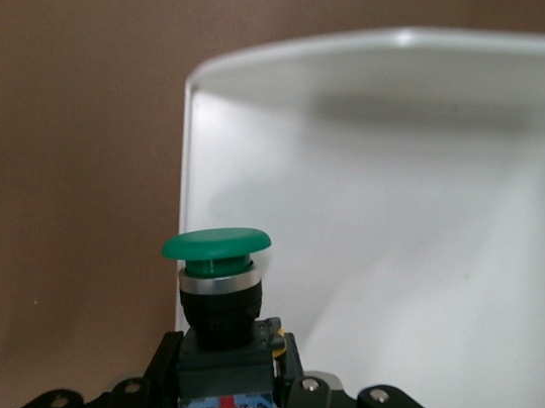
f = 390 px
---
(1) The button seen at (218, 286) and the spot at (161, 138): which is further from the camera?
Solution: spot at (161, 138)
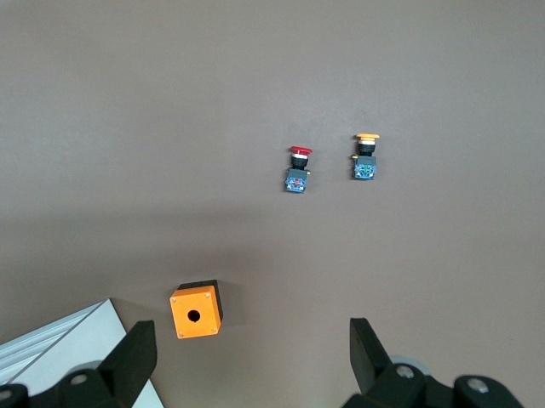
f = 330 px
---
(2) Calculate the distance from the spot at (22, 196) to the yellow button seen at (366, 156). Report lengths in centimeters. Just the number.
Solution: 62.9
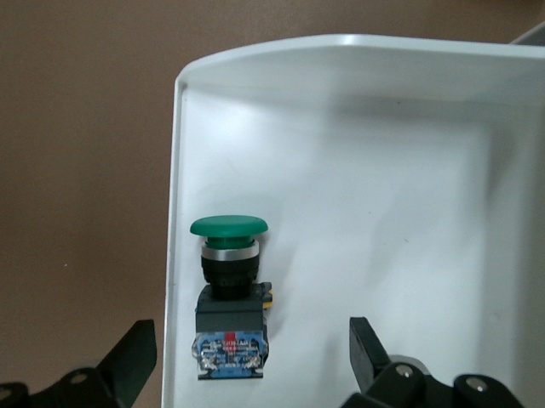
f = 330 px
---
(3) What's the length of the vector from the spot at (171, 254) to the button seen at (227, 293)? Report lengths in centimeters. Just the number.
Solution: 4.6
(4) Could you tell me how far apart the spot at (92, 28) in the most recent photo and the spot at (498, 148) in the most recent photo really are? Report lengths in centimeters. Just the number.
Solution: 30.6
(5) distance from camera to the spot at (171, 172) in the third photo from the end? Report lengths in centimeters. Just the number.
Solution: 25.7
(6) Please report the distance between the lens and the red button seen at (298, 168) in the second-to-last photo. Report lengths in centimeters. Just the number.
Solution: 57.0
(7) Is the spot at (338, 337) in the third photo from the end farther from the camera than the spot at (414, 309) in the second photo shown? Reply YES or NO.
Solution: NO.
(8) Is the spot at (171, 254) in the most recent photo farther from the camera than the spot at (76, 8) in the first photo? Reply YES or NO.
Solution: NO.
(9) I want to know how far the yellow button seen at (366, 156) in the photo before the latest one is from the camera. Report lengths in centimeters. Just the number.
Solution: 56.6
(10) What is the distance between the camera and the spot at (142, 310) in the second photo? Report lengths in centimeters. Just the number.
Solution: 63.1
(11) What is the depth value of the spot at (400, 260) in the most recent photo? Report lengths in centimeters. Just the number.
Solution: 21.6
